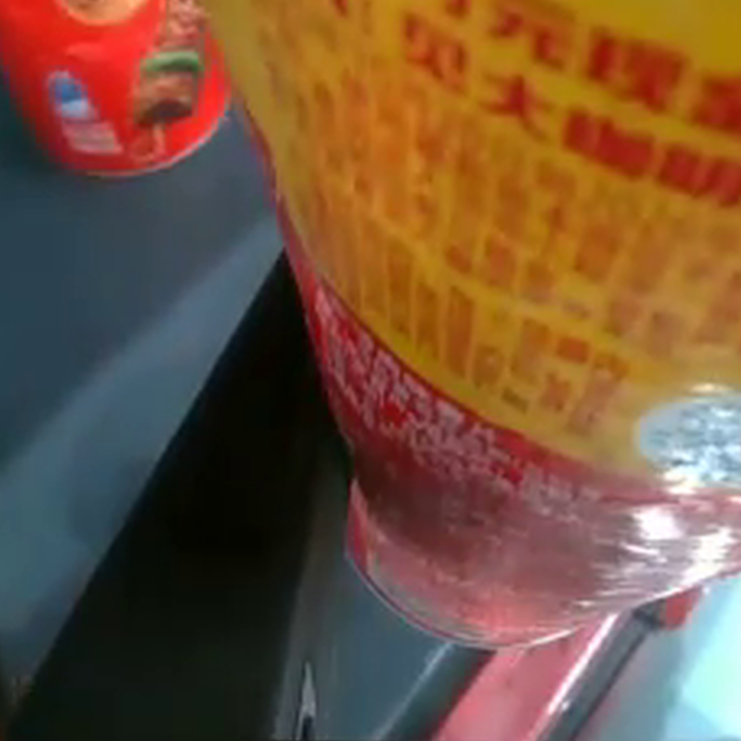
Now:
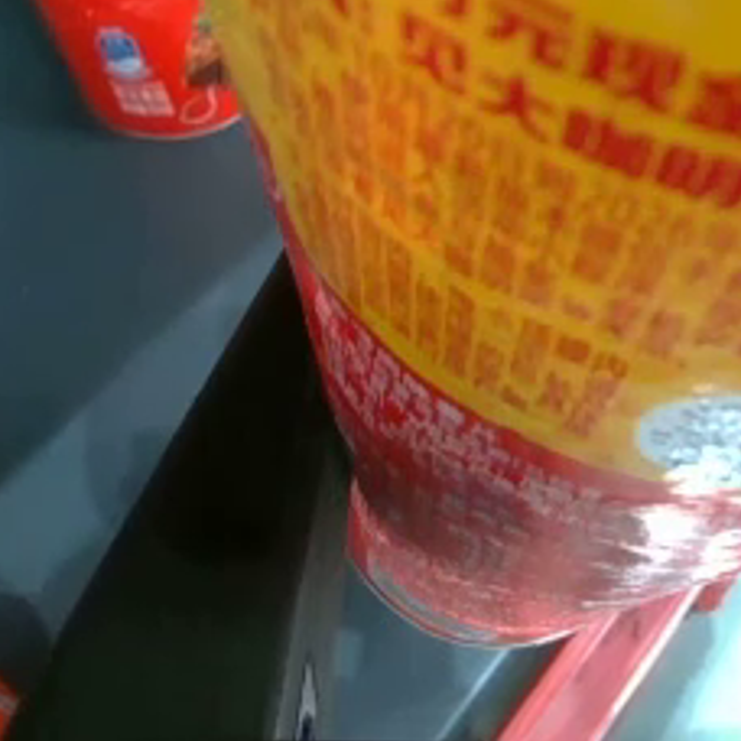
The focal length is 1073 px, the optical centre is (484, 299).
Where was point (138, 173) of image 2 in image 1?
[88, 209]
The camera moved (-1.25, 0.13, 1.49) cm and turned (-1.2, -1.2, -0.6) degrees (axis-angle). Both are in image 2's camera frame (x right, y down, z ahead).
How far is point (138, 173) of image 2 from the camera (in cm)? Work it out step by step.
Match in image 1: (88, 209)
Lens distortion: small
Without the rotation = (88, 209) rotated by (1.2, 1.2, 0.6) degrees = (114, 183)
Shift in x = 114 − 138 = -24 px
Pixels from centre = 114 − 484 = -370 px
Depth = (focal length × move right − pixels from centre × move ahead) / shift = (1073 × (-1.25) − (-370) × 1.49) / (-24) = (-1341.25 − (-551.3)) / (-24) = -789.95 / (-24) = 32.9 cm
